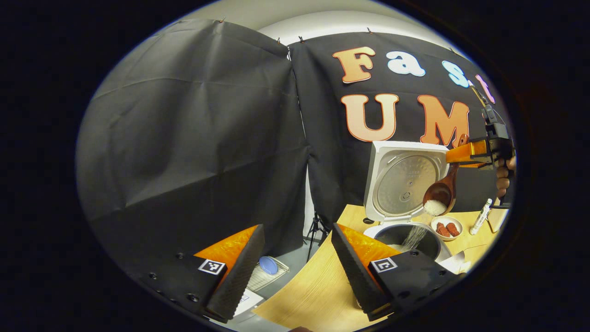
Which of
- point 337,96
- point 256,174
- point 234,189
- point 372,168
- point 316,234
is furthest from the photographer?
point 316,234

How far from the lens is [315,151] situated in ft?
3.310

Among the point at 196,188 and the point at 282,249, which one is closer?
the point at 196,188

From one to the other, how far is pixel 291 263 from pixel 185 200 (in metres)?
1.146

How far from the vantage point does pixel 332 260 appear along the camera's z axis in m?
0.390

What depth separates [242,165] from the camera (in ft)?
1.873

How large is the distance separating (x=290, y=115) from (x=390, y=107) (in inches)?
23.63

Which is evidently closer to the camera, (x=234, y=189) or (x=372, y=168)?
(x=372, y=168)

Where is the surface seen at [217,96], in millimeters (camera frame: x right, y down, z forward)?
(-291, -306, 444)

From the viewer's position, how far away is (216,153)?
18.31 inches

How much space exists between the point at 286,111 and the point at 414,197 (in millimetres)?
804

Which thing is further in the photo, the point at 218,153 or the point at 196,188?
the point at 218,153

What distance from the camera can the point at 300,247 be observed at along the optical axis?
4.129 feet

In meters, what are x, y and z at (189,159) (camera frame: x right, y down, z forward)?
(-0.331, -0.029, 0.383)

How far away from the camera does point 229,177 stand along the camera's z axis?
0.518 metres

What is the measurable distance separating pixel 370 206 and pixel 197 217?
21.62 inches

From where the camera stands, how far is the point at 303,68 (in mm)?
852

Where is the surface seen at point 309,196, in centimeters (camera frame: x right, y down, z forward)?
(12.1, 25.1, 110.4)

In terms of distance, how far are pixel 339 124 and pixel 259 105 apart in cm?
52.5

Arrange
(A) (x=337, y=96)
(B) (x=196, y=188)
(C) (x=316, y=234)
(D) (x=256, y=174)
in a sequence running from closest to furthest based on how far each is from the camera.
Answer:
(B) (x=196, y=188) → (D) (x=256, y=174) → (A) (x=337, y=96) → (C) (x=316, y=234)

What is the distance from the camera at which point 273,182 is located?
2.494ft

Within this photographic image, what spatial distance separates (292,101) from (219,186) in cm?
74.5

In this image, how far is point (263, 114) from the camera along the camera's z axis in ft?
2.166
